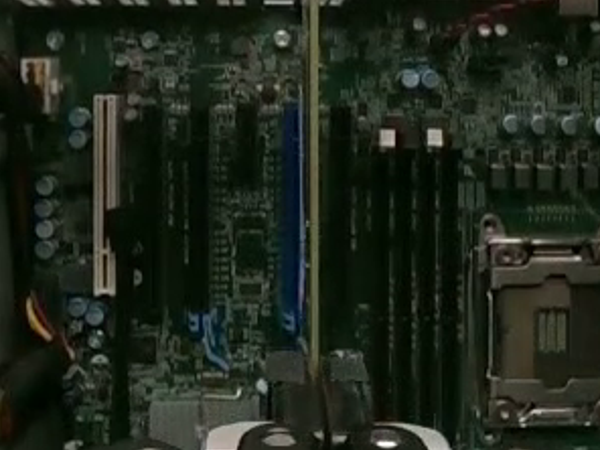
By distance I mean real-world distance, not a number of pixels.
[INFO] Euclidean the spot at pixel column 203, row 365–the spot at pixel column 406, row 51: 16.6 centimeters
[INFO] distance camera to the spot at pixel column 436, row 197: 35.7 centimeters
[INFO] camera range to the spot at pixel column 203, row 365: 36.2 centimeters
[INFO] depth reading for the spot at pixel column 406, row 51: 35.2 centimeters
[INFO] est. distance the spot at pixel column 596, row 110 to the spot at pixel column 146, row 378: 23.4 centimeters
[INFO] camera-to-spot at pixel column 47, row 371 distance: 29.8 centimeters
